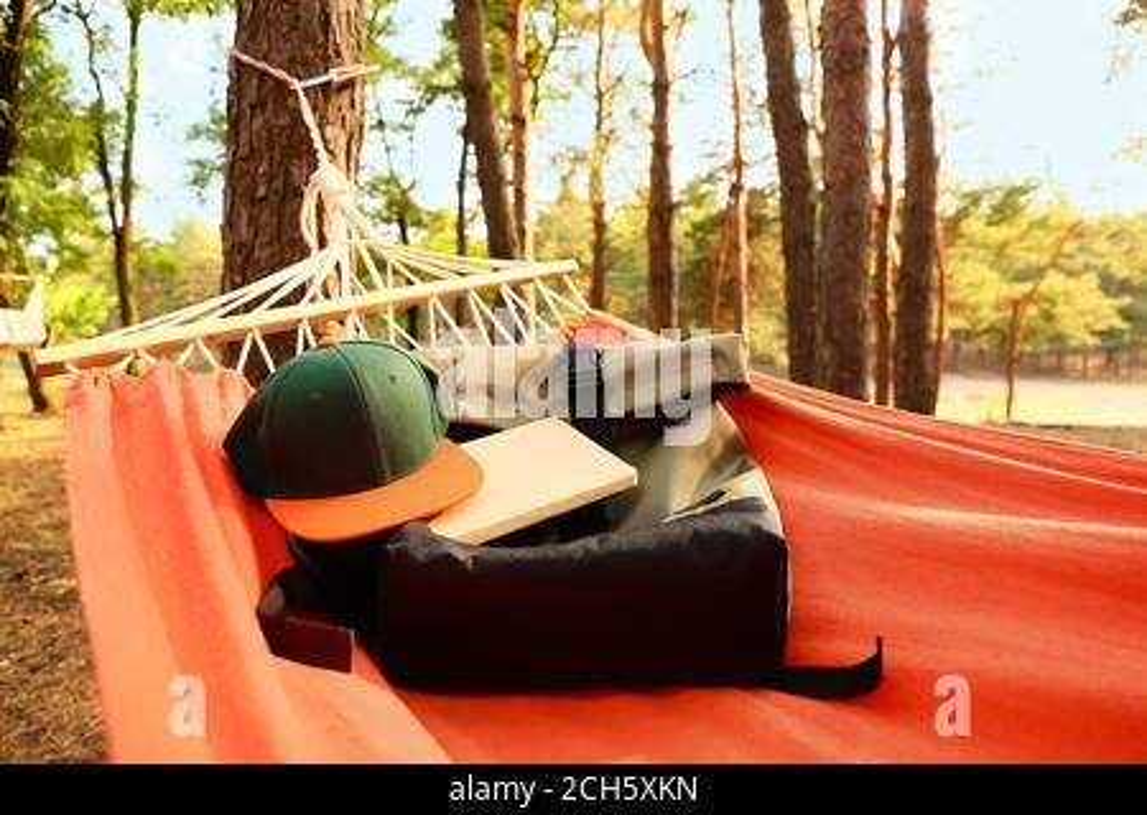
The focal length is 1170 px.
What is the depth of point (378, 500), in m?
0.954
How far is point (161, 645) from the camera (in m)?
0.789
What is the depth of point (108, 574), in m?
0.830
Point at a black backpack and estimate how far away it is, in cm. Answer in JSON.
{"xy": [572, 589], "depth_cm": 86.6}
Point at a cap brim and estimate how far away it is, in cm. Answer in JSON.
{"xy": [383, 500], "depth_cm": 95.4}
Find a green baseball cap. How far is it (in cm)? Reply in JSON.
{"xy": [350, 444], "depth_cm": 97.4}
